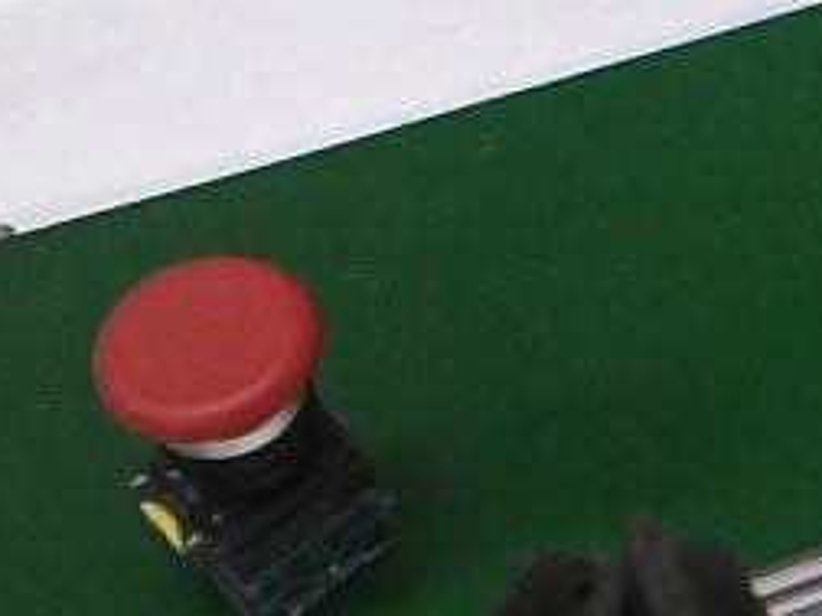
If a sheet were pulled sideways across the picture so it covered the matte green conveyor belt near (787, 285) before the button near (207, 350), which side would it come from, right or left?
right

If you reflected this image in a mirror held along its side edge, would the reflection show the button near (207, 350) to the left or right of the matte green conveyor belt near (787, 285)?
right

